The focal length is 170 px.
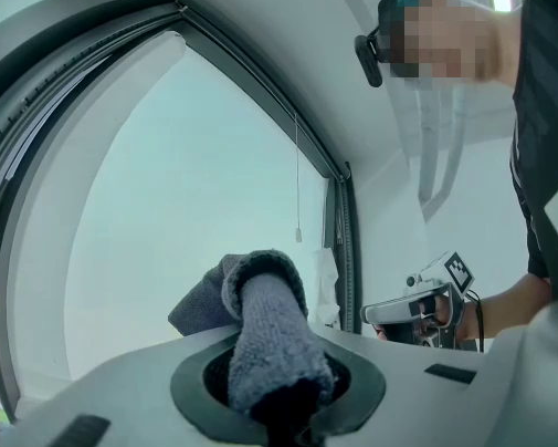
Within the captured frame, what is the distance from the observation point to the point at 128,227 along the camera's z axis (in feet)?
0.655

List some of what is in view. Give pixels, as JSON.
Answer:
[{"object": "cloth", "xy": [270, 332]}]

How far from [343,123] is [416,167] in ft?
1.162

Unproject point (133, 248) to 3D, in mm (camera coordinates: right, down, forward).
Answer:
(-221, 33, 201)

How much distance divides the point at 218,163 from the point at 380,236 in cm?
60.9

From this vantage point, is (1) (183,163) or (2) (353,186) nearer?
(1) (183,163)

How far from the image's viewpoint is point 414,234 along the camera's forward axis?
0.516 m

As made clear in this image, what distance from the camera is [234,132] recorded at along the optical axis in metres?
0.392

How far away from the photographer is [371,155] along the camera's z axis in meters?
0.722

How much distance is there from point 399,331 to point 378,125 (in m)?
0.710

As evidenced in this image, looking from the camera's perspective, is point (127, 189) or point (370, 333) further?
point (370, 333)

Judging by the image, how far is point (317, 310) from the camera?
55.1 cm

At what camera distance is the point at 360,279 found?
57.7 cm

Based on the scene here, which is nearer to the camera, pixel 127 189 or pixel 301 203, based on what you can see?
pixel 127 189

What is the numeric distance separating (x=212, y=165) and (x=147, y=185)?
0.143 metres

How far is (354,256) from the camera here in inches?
23.86

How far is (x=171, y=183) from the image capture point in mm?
261

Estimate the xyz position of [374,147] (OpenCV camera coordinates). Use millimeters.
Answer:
(429, -349, 679)
